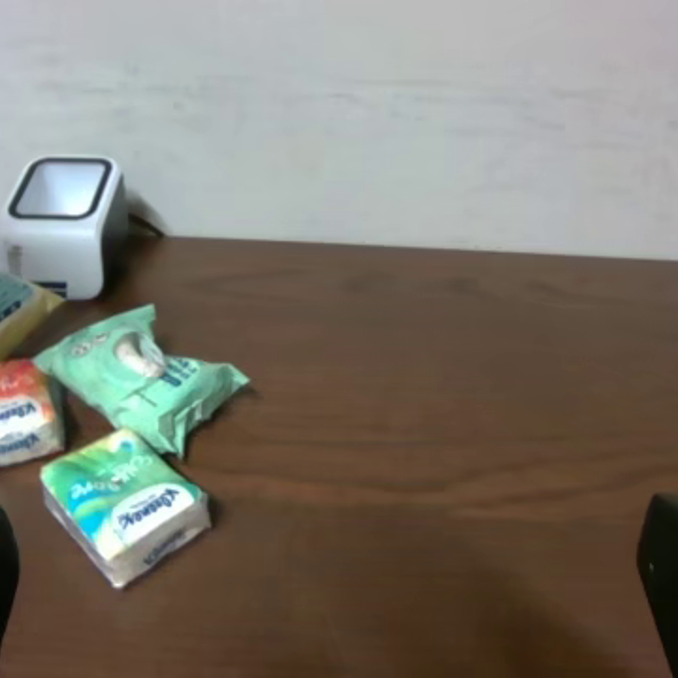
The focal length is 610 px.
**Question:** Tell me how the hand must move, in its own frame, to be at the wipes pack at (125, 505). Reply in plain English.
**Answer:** Measured from the fingertips in the tool frame, the wipes pack at (125, 505) lies 8.7cm left, 11.1cm down and 14.4cm forward.

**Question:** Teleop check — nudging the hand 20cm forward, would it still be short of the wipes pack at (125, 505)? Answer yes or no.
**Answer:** No.

